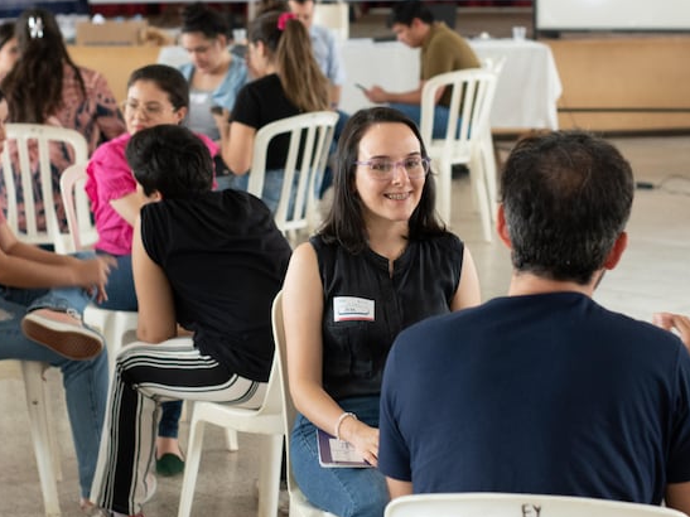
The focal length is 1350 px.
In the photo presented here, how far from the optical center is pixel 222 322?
2.95 meters

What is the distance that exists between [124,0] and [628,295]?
549 centimetres

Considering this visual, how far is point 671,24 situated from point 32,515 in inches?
311

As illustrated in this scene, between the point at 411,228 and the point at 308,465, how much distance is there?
495mm

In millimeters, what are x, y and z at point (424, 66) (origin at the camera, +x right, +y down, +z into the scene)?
(387, -937, 6576)

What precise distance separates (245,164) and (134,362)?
171 cm

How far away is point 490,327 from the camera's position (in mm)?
1551

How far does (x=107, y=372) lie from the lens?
3.34 m

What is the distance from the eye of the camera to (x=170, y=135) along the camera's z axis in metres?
3.09

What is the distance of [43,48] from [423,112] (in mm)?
2134

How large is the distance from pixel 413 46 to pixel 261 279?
13.4 feet

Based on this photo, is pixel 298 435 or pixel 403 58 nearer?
pixel 298 435

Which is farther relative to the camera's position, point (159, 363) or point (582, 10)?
point (582, 10)

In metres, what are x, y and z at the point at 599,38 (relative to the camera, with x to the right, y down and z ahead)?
(1.90, -1.64, 10.04)

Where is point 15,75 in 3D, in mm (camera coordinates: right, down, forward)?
(-1086, -606, 4501)

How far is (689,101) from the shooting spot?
32.7ft

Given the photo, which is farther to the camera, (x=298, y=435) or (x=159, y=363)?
(x=159, y=363)

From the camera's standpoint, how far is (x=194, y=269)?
9.71ft

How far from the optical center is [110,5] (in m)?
9.90

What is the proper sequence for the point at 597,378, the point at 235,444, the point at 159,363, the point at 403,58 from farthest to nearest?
the point at 403,58 → the point at 235,444 → the point at 159,363 → the point at 597,378

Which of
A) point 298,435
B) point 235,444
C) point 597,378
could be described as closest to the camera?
point 597,378

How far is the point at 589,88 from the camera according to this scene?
9.87 metres

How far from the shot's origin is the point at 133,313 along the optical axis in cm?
351
